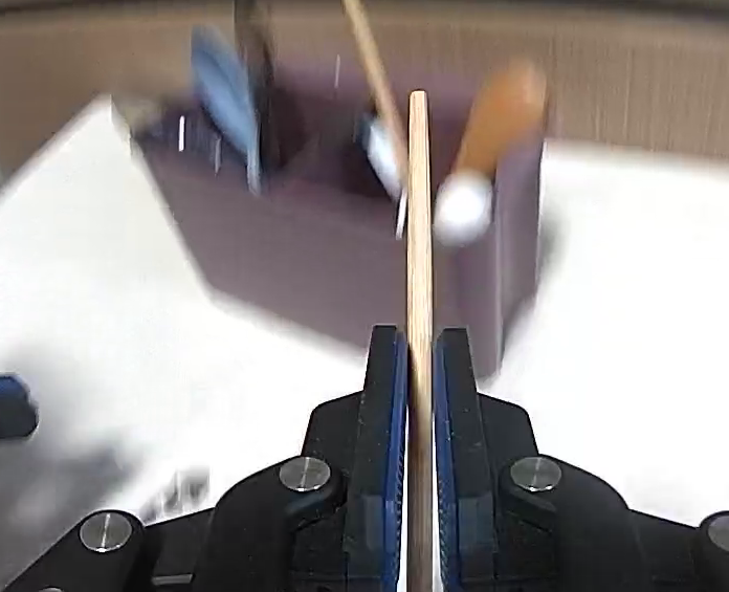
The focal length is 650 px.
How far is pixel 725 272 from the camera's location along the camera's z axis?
30.4cm

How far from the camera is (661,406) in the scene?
265 mm

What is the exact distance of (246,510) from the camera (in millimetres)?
80

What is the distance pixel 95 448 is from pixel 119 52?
0.355 metres

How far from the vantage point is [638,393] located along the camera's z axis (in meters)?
0.273

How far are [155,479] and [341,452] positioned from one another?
22.6 centimetres

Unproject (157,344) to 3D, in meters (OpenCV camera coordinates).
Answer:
(-0.115, 0.029, 0.348)

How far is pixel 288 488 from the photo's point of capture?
8.4 cm

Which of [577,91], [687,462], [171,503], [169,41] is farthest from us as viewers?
[169,41]

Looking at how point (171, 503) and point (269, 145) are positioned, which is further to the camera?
point (269, 145)

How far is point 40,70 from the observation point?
56.9 centimetres

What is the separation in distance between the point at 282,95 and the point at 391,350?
9.28 inches

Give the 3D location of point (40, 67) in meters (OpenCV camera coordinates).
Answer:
(-0.335, -0.215, 0.566)

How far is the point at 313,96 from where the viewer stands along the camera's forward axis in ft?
1.008

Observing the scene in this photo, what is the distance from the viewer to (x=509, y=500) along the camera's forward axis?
0.268 feet

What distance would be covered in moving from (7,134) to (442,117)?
63.8 centimetres

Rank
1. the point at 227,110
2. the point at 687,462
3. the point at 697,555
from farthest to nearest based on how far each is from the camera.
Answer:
the point at 227,110 → the point at 687,462 → the point at 697,555

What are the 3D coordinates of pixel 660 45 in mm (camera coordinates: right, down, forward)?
(167, -137, 317)

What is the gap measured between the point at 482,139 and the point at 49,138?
1.873ft

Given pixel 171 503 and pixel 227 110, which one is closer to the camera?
pixel 171 503

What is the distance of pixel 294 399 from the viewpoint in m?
0.309

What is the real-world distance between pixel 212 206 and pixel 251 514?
0.223 meters
